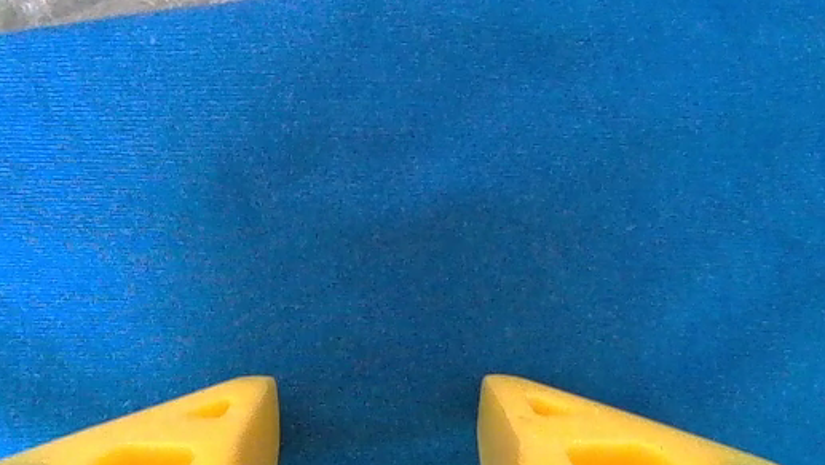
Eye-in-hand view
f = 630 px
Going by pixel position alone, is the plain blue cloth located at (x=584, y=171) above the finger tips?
yes
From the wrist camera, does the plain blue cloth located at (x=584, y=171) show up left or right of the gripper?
right
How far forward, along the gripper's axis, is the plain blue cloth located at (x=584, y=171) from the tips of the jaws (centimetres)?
roughly 0.9 cm
